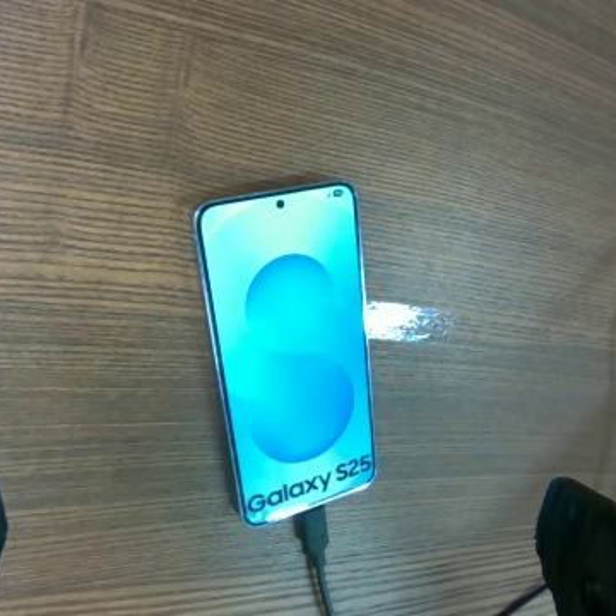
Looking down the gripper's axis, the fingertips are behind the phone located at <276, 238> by 14.0 cm.
